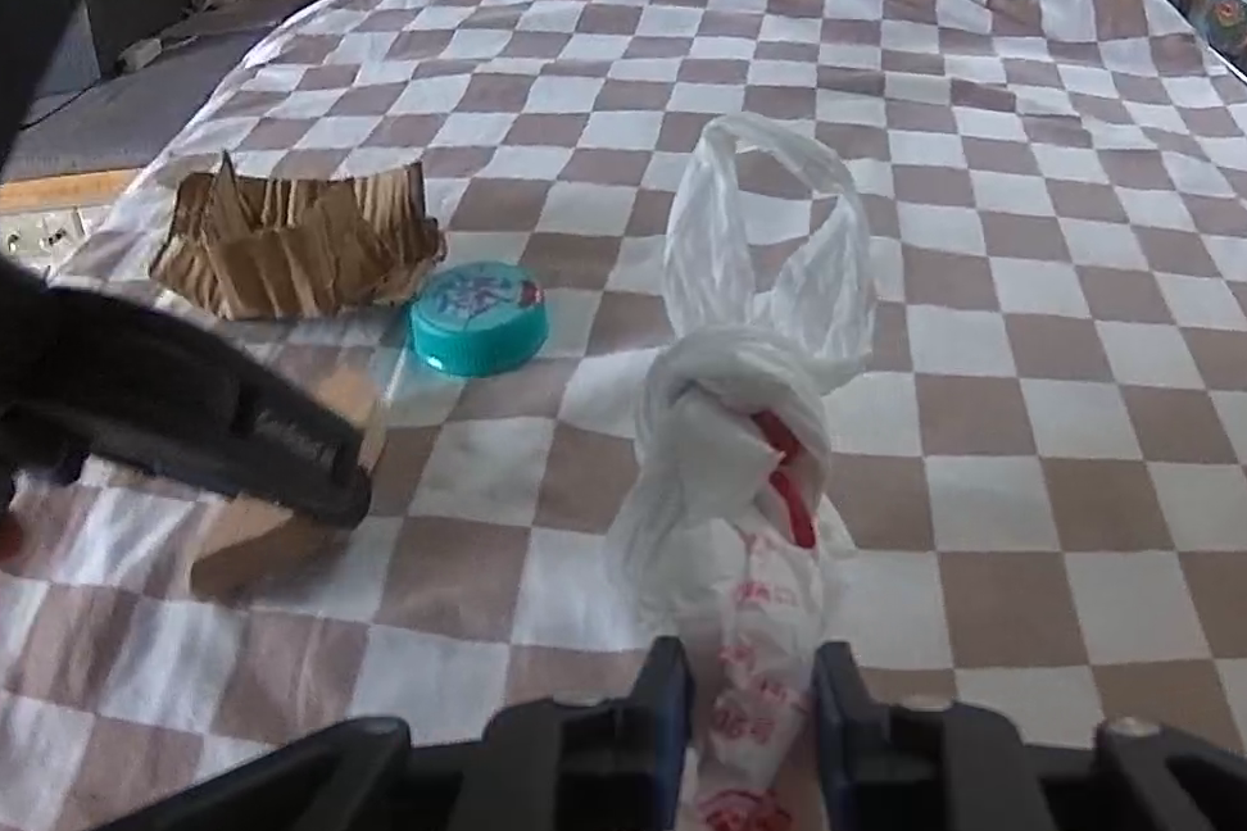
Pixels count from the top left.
Which way along the image's horizontal axis does the teal round lid need to go to meet the white plastic bag seen at (720, 541)? Reply with left or right. right
Is the white plastic bag seen at (720, 541) positioned nearer to the camera than the teal round lid, or farther away from it? Answer with closer or farther. closer
Is the 3 cm finger gap too small to fit the teal round lid? (Y/N) Y
Down or up: in the picture, where is the teal round lid compared with the white plastic bag seen at (720, 541)? up
